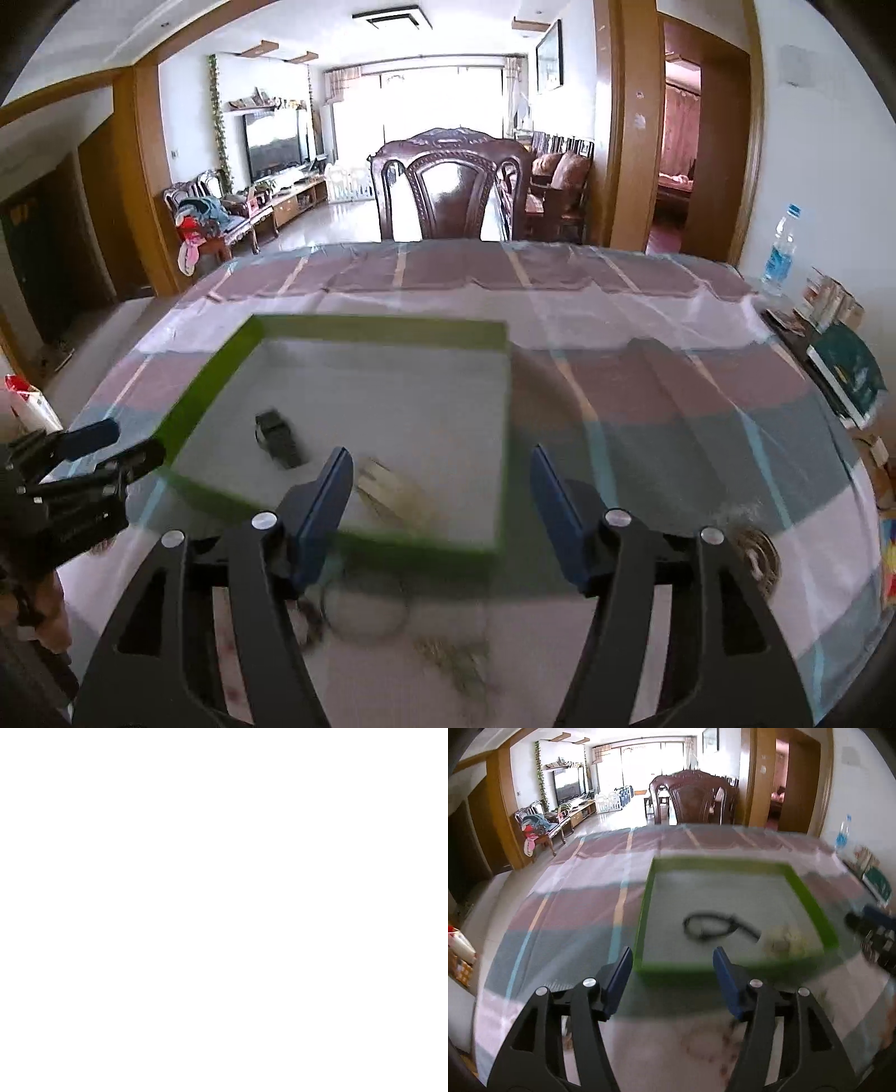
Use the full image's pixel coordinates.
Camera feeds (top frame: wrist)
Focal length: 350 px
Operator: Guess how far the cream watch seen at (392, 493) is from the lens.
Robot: It's about 0.201 meters away.
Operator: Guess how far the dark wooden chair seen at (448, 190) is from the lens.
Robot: It's about 0.866 meters away.
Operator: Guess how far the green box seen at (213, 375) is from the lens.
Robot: It's about 0.280 meters away.
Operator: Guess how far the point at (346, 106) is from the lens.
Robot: It's about 4.187 meters away.
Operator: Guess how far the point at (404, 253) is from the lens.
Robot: It's about 0.630 meters away.
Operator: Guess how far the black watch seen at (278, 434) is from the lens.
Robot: It's about 0.255 meters away.
